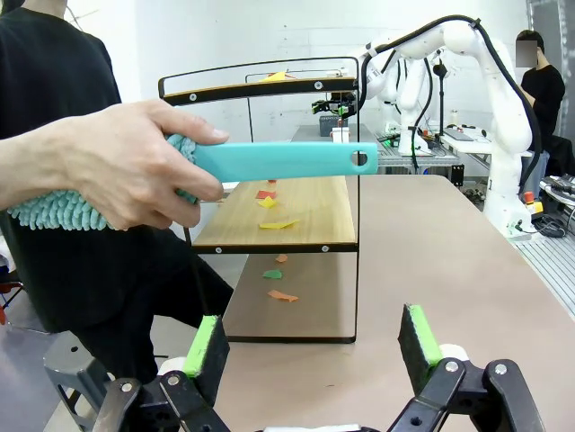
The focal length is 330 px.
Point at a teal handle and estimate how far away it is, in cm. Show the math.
Location: (232, 161)
Endpoints: (285, 142), (286, 177)
Size in the image = √((286 - 285)² + (177 - 142)²) = 35 px
Actual size ≈ 2.7 cm
Distance = focal length · actual size / size in the image = 330 · 2.7 / 35 = 25.5 cm
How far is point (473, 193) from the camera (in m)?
3.37
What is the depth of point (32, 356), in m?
1.35
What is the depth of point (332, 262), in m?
0.63
